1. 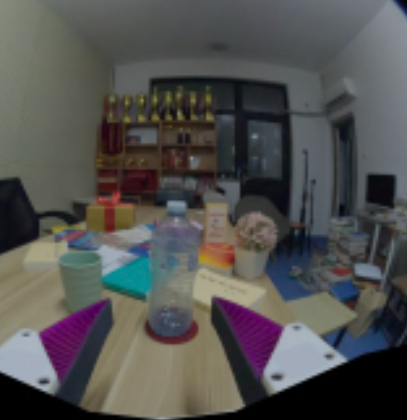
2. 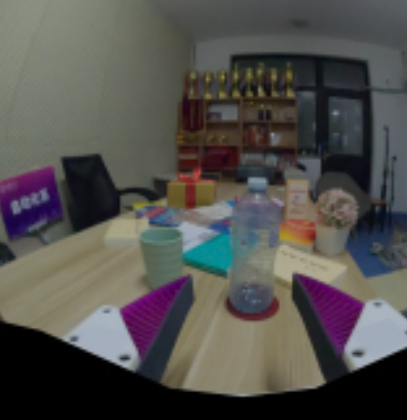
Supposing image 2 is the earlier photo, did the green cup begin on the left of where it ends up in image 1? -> No
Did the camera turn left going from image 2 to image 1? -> No
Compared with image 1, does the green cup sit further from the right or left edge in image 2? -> Left
